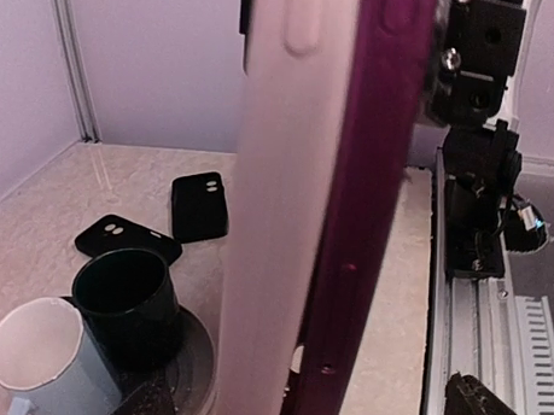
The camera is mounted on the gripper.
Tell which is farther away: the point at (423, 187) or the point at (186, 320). the point at (423, 187)
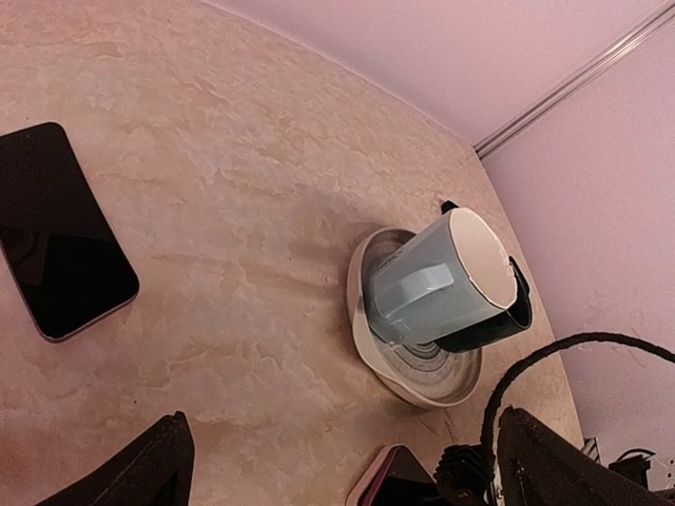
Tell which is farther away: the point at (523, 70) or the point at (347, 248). the point at (523, 70)
